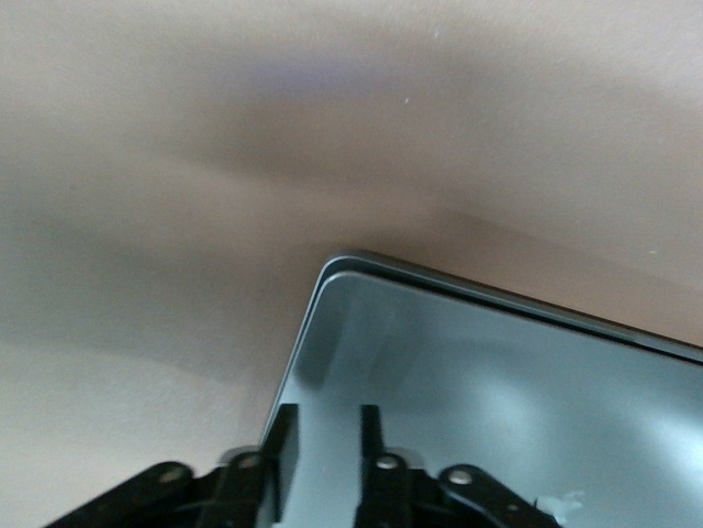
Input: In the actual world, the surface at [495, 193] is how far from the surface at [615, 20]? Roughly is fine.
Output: Approximately 6 cm
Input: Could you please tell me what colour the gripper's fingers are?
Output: The gripper's fingers are black.
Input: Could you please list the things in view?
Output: In view are a two-fingered gripper, a flat, shiny grey object with a rounded corner and a dark edge, and a plain pale surface.
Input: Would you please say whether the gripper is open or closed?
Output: The gripper is open, with a gap between its two fingers.
